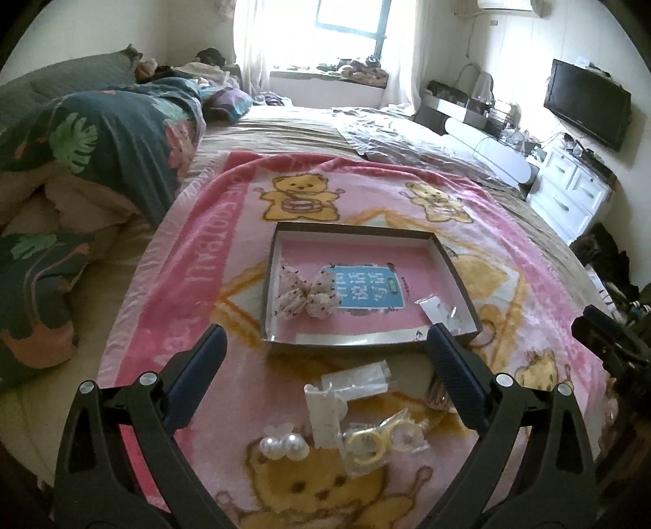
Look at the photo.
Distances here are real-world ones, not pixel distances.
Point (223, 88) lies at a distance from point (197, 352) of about 1.516 metres.
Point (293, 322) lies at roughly 0.324 metres from the camera.
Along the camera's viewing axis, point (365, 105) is 2.475 metres out.
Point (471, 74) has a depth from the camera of 2.028 metres.
